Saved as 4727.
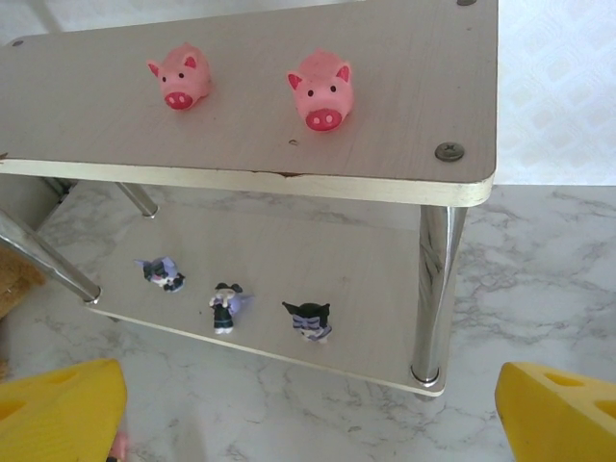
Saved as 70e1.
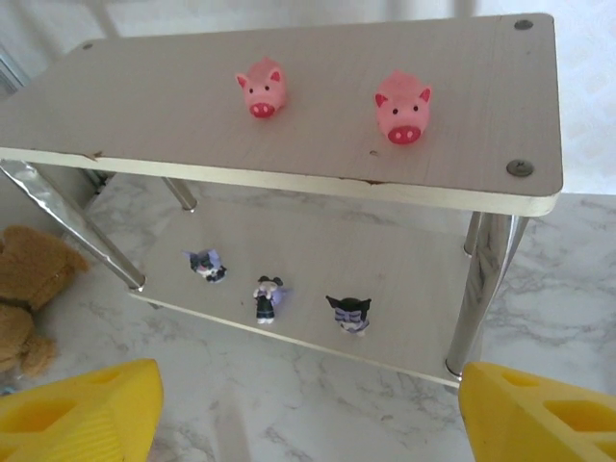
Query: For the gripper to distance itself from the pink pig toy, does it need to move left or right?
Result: Left
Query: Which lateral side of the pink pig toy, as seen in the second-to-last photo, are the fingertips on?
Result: Right
